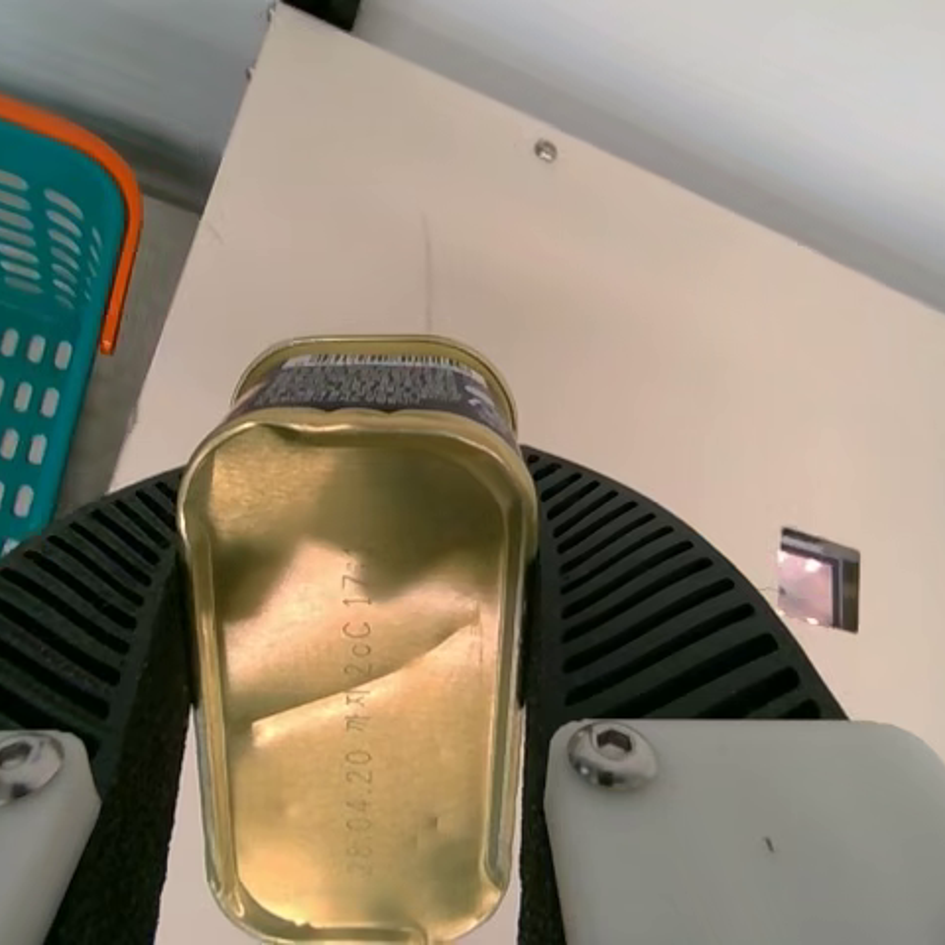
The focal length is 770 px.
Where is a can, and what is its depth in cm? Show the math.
Position in the image: (361, 506)
Opposite edges: (195, 639), (518, 639)
Span in pixels = 518 − 195 = 323 px
True span ≈ 4.5 cm
Depth = focal length × true span / span in pixels = 770 × 4.5 / 323 = 10.7 cm
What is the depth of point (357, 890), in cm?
11.7
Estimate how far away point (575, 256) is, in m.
0.444
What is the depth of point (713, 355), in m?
0.463
